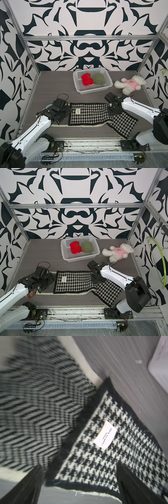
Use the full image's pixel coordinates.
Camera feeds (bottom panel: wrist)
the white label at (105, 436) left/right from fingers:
57 mm to the right
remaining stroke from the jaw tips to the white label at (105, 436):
93 mm
